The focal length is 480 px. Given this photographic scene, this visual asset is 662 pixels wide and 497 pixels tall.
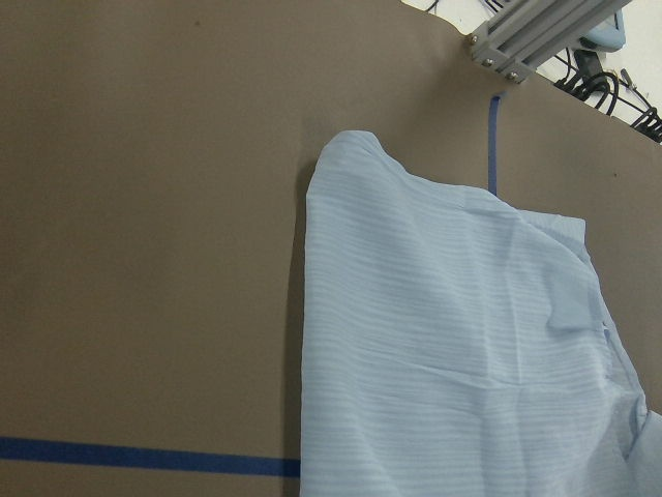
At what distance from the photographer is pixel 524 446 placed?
0.379 m

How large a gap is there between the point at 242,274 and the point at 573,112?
0.386 m

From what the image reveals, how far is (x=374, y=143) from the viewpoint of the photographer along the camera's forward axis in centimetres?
35.7

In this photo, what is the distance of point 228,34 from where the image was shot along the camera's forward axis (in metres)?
0.316

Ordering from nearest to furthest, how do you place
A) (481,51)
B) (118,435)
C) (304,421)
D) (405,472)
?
(118,435)
(304,421)
(405,472)
(481,51)

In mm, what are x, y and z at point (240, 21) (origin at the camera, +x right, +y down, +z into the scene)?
(-61, -154, 323)

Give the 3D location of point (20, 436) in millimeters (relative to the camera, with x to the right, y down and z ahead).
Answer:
(-149, 89, 229)

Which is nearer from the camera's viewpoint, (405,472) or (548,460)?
(405,472)

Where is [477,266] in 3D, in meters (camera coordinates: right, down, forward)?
(0.116, 0.012, 0.383)

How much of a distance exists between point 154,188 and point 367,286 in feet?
0.494

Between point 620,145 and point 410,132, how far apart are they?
286mm

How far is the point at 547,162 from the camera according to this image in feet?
1.470

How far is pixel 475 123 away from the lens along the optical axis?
410 millimetres

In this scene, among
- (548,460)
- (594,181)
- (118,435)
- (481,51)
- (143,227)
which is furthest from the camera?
(594,181)

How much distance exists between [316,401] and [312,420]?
0.012 m

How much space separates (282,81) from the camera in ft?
1.083

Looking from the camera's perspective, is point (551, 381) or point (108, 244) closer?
point (108, 244)

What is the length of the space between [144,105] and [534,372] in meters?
0.349

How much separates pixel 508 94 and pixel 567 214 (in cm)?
12.4

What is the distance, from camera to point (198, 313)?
0.277 meters

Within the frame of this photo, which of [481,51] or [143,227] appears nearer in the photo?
[143,227]

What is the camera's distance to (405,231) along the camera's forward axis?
1.164 feet

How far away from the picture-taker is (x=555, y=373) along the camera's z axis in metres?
0.405
